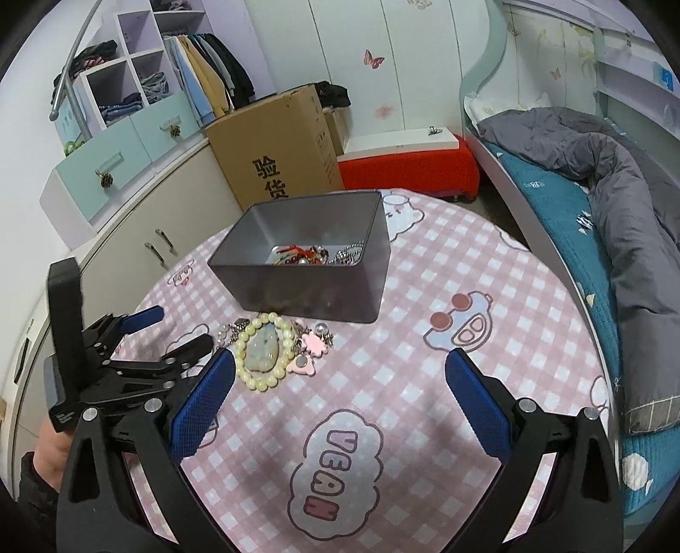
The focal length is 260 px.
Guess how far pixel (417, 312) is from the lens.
0.206 m

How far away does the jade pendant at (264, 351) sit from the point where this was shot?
0.209 m

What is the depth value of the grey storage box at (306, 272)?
0.182 m

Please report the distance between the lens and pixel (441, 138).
1.207 m

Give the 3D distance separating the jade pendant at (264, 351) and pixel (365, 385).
0.089 m

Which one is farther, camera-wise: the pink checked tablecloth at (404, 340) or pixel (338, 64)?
pixel (338, 64)

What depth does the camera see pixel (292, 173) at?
1.024 m

